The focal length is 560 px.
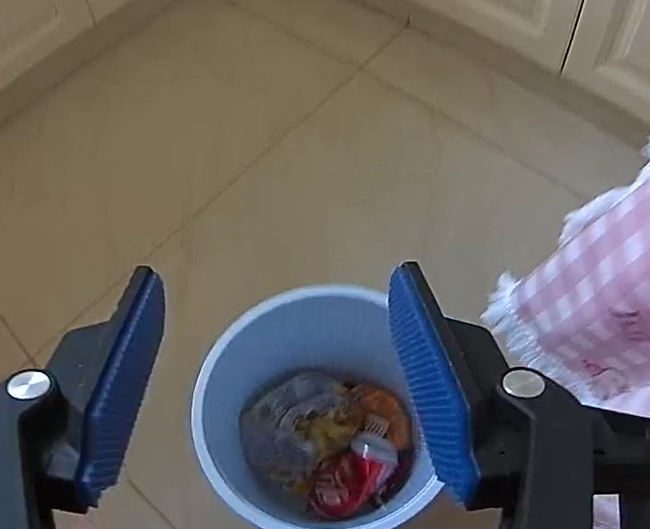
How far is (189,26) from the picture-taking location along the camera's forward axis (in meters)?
1.117

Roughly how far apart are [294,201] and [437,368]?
2.697 feet

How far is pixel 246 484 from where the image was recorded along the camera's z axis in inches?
21.93

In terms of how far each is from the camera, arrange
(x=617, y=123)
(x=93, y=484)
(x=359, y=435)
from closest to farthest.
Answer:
(x=93, y=484) < (x=359, y=435) < (x=617, y=123)

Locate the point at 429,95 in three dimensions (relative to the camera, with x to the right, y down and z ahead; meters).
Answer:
(0.198, -0.307, 0.997)

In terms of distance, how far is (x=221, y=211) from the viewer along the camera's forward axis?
0.899 meters

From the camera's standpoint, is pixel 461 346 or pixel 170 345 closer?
pixel 461 346

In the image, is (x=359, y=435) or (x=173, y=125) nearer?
(x=359, y=435)

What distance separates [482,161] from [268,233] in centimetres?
38.0

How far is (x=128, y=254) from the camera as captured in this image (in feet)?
2.837

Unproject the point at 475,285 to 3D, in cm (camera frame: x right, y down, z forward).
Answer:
(22.4, 3.6, 82.4)

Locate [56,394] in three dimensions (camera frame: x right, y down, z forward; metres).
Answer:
(-0.041, 0.022, 0.080)

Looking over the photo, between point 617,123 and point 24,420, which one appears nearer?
point 24,420

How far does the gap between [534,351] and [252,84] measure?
0.839 metres

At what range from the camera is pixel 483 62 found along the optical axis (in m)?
1.026

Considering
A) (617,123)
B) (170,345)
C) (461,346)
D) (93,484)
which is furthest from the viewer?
(617,123)

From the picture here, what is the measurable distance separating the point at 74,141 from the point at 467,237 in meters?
0.731

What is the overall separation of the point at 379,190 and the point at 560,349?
2.037ft

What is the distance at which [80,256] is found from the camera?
0.864m

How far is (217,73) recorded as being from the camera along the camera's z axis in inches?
41.16

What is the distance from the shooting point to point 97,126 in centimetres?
99.3

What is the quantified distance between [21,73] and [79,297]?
0.488m

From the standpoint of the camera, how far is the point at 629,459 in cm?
7.3
